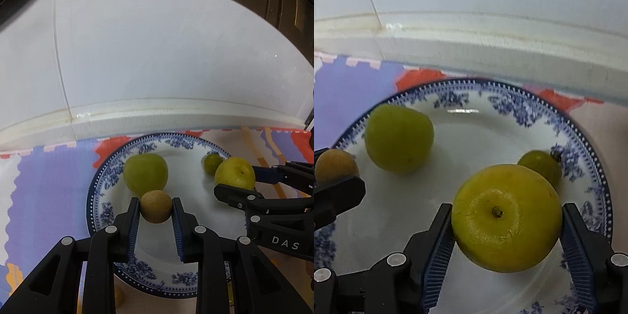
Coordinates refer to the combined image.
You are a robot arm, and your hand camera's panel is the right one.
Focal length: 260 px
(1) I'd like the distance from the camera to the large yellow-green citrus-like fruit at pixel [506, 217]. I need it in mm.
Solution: 91 mm
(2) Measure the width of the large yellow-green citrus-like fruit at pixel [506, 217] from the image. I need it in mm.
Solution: 43 mm
